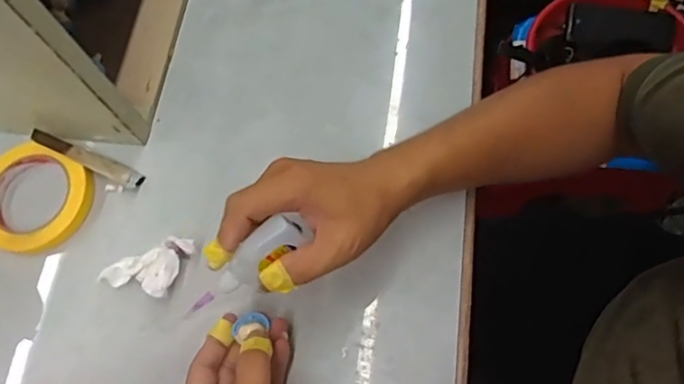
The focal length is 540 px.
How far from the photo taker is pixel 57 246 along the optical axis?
0.49 m

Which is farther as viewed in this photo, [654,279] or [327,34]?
[327,34]

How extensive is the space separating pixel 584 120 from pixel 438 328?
0.671 ft

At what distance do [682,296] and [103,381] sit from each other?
1.565ft

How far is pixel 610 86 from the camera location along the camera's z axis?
1.440ft

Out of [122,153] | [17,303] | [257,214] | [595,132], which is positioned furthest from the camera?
[122,153]

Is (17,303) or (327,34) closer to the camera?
(17,303)

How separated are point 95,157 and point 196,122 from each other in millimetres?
101

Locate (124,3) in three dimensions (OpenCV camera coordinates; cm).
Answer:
(-23.1, -20.1, 57.6)

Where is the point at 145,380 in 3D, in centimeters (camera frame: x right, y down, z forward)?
(-16.7, 16.1, 46.3)

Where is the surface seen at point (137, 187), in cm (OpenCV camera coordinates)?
(-19.5, -0.4, 51.9)

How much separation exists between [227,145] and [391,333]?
0.779 feet

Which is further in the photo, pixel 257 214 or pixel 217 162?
pixel 217 162

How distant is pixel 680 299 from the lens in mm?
425

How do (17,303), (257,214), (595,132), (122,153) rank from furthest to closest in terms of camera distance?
(122,153) → (17,303) → (595,132) → (257,214)

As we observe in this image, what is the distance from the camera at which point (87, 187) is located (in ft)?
1.68

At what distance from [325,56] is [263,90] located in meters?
0.07

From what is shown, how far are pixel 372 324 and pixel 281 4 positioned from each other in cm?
35.1

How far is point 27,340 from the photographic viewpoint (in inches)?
18.31

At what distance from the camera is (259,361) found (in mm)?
390

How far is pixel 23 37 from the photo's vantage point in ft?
1.24

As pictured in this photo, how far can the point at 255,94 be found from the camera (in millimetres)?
542

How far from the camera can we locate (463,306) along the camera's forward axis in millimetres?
461
